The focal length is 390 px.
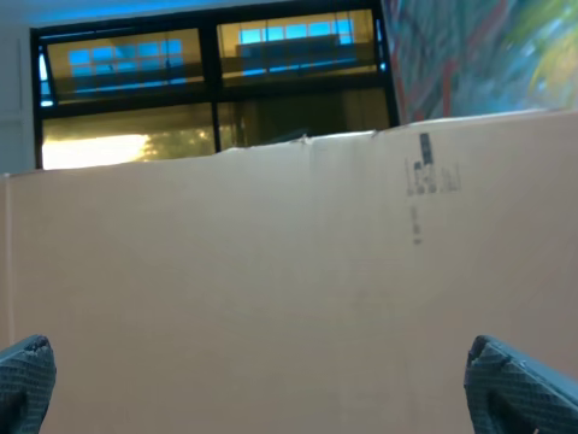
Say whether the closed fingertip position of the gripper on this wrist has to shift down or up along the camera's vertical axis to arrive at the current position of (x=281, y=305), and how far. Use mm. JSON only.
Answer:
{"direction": "down", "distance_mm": 144}

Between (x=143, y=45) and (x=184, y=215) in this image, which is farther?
(x=143, y=45)

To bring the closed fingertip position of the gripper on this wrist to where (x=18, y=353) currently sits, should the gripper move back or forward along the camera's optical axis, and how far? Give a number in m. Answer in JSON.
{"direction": "back", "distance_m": 0.018}

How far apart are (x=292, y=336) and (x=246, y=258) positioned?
180 millimetres

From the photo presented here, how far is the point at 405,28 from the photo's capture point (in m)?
2.387

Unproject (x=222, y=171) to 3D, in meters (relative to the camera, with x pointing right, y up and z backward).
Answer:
(-0.141, 0.094, -0.811)

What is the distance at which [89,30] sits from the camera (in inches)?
101.23

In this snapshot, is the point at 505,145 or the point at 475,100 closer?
the point at 505,145

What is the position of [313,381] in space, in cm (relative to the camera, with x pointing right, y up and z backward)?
(4.7, -32.4, -77.6)

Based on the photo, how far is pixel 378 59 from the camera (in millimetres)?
2736

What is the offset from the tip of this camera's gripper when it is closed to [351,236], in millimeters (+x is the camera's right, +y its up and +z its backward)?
(133, -6, -712)

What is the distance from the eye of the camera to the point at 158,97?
8.607 ft

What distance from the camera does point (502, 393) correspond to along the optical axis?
79 mm

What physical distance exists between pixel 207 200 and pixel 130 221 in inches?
6.69

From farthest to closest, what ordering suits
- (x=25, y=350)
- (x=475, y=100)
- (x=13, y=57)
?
(x=13, y=57) → (x=475, y=100) → (x=25, y=350)

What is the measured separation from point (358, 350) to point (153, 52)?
2568 mm

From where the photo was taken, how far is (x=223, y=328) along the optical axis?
0.781 metres

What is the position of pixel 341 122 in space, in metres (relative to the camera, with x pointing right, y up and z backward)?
(0.349, 0.642, -2.706)

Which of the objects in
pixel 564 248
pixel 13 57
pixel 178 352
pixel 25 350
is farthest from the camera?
pixel 13 57

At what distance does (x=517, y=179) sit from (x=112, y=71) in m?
2.624

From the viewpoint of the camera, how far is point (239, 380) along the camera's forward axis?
772mm

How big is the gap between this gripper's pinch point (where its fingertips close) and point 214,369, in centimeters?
74.5

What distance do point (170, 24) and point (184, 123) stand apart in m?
0.692

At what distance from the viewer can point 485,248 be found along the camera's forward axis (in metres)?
0.817

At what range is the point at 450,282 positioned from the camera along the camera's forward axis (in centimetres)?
80.8

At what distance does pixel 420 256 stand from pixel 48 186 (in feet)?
2.612
